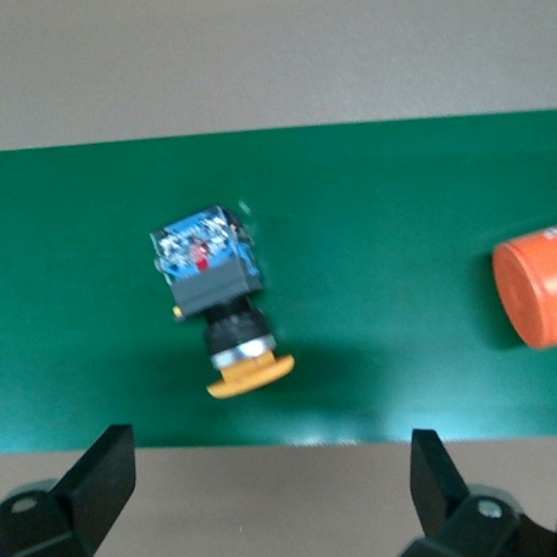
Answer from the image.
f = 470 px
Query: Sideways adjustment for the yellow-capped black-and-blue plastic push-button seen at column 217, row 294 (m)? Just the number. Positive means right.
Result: -0.027
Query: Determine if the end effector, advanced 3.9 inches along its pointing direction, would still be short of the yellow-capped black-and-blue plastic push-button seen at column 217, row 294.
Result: no
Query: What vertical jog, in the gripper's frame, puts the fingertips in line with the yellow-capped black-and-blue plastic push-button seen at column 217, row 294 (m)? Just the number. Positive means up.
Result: 0.044
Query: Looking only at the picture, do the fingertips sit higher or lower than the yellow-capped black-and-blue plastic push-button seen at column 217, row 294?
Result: lower
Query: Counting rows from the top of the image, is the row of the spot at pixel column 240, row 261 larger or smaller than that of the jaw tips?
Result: smaller
